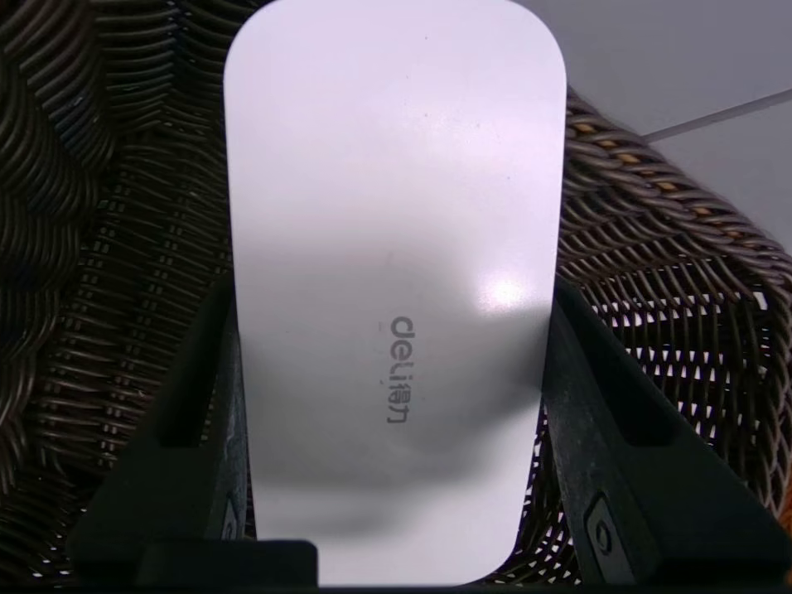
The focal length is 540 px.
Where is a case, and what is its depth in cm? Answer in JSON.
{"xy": [396, 208], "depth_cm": 9.4}
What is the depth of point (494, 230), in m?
0.096
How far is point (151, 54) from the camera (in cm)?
15.8
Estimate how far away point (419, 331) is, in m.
0.101
